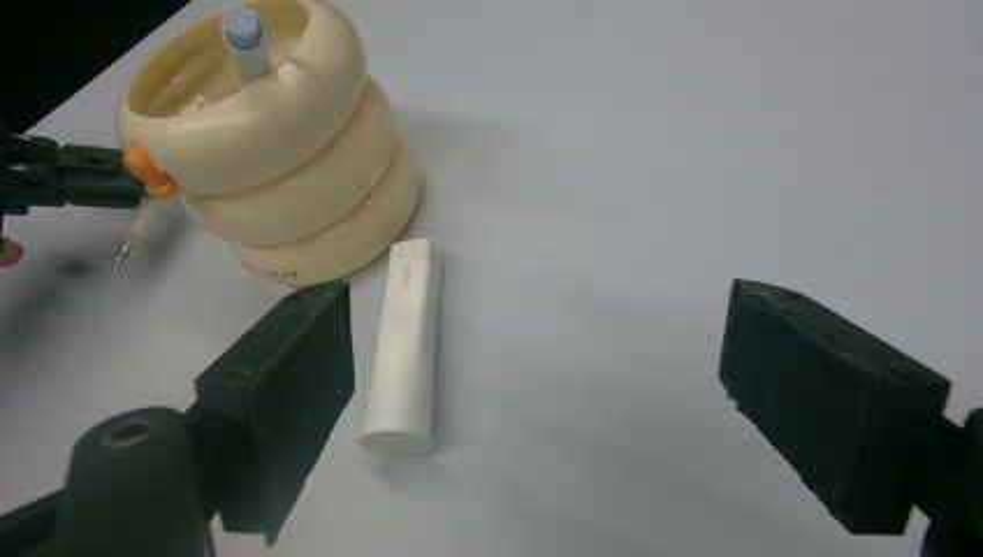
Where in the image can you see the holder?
(265, 149)
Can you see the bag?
no
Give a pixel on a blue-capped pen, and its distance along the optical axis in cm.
(242, 29), 15.4 centimetres
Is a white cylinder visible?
yes
